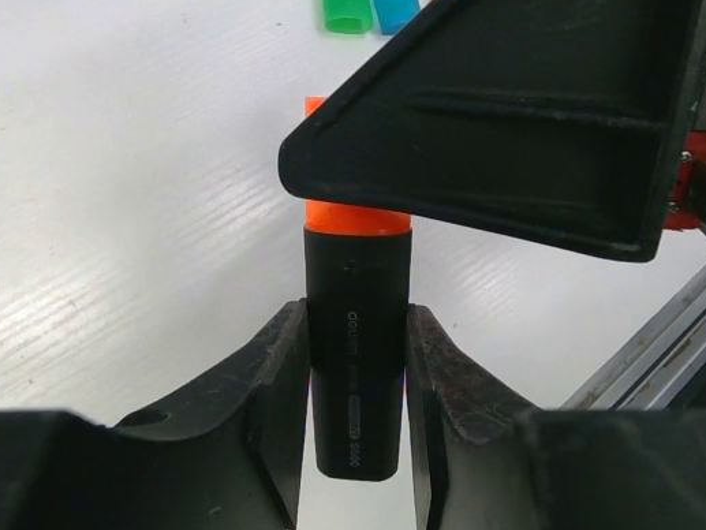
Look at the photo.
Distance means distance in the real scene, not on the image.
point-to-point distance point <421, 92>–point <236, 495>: 8.0 cm
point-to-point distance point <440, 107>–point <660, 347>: 30.9 cm
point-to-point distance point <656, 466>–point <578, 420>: 0.5 cm
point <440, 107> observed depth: 10.6 cm
